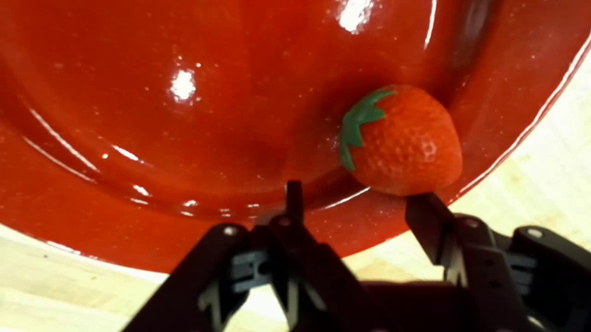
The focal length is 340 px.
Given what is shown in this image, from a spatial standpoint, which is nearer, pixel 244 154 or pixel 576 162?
pixel 244 154

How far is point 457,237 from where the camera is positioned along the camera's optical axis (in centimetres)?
11.6

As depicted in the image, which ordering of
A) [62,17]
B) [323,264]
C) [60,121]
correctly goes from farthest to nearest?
[60,121]
[62,17]
[323,264]

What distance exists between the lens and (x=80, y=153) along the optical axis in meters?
0.15

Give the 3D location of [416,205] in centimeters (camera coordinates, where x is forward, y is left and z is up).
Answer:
(15.9, -5.6, -1.9)

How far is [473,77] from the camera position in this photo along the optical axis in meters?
0.14

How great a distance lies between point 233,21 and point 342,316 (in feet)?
0.35

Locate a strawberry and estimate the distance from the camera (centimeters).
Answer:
(401, 143), 12.5 centimeters

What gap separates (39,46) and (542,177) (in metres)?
0.26

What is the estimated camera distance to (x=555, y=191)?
214 millimetres

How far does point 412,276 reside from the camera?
25.5cm

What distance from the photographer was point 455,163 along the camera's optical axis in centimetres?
13.3

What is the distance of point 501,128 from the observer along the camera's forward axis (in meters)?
0.15

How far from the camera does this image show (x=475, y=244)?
0.342 ft

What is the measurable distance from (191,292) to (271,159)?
0.09 m

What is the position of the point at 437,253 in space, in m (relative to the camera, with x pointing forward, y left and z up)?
(0.137, -0.057, -0.035)

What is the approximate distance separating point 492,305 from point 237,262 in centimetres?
7.1
